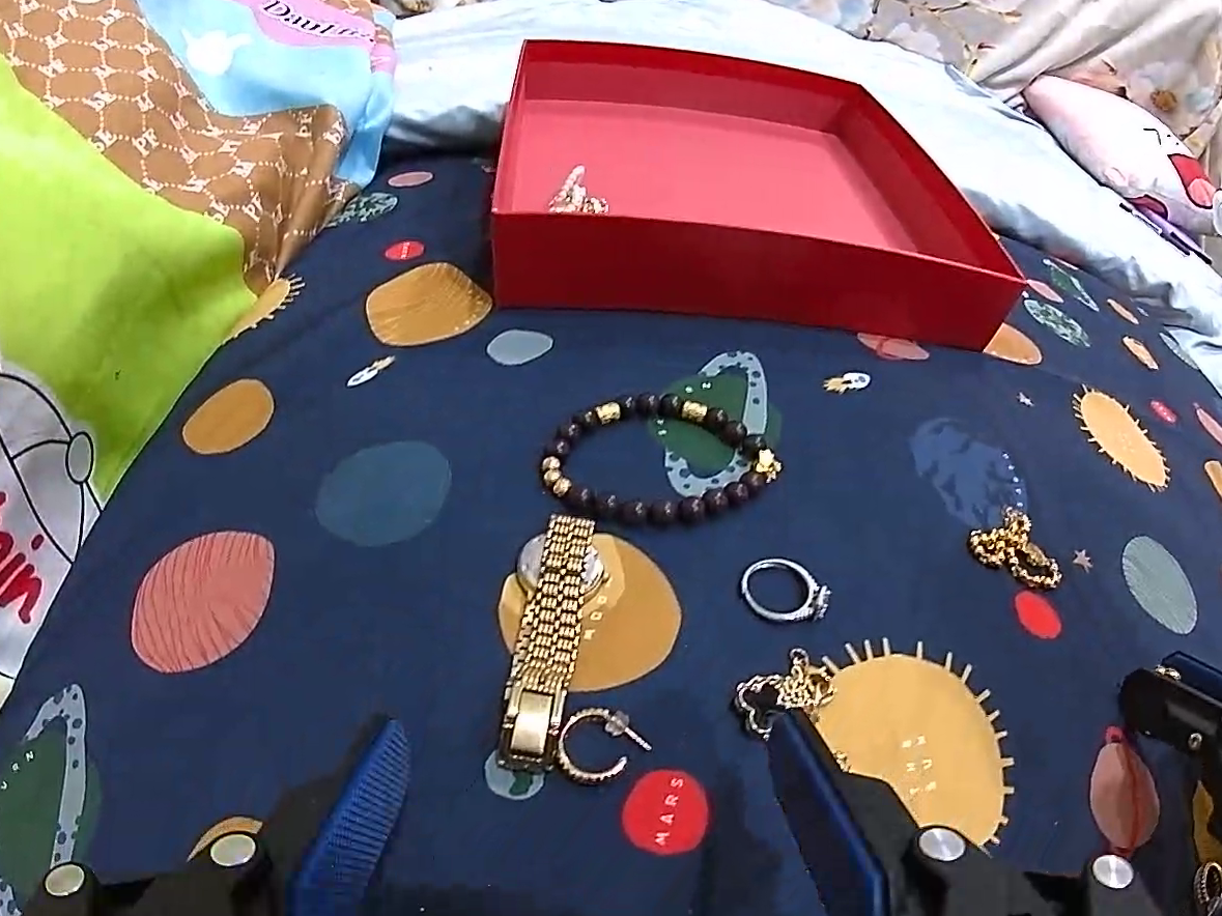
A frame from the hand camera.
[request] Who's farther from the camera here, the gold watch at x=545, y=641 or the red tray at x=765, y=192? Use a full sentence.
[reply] Looking at the gold watch at x=545, y=641 and the red tray at x=765, y=192, the one further back is the red tray.
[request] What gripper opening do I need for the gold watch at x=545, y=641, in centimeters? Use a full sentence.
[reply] To fit around the gold watch at x=545, y=641, the fingers should spread 1.5 centimeters.
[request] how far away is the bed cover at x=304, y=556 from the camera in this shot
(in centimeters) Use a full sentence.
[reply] The estimated depth of the bed cover at x=304, y=556 from the camera is 16.6 centimeters.
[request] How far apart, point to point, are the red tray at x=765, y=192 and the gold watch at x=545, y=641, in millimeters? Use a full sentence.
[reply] A string stretched from the red tray at x=765, y=192 to the gold watch at x=545, y=641 would measure 303 millimeters.
